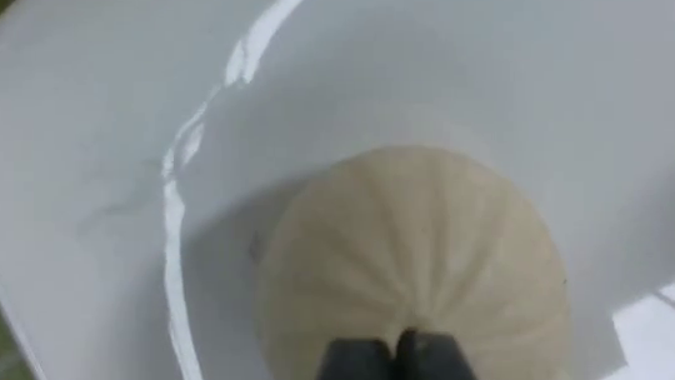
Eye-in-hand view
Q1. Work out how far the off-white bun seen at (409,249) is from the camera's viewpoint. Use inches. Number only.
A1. 6.6

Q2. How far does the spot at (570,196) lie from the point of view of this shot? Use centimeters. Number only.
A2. 20.9

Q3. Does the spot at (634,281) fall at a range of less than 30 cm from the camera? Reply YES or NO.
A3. YES.

